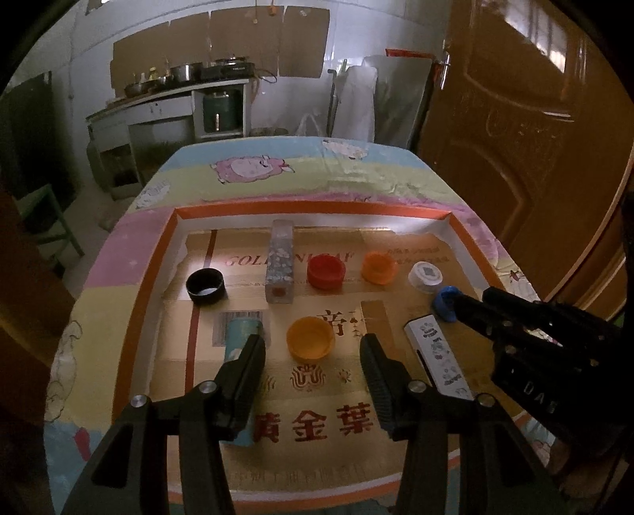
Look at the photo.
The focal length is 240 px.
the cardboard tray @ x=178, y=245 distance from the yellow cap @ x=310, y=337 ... 0.151 m
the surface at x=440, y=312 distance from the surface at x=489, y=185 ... 0.624 m
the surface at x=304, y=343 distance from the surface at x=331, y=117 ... 1.852 m
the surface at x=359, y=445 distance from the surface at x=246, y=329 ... 0.101 m
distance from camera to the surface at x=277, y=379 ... 0.141 m
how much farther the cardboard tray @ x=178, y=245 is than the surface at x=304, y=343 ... 0.051 m
